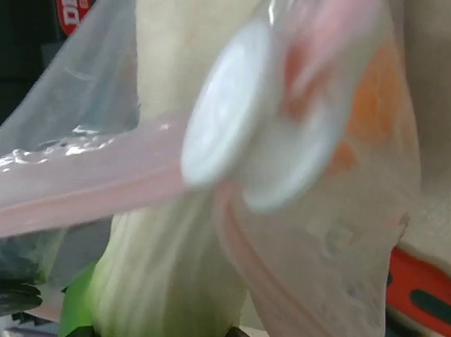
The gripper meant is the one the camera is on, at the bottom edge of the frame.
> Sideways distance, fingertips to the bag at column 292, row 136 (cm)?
Looks like 3.2cm to the right.
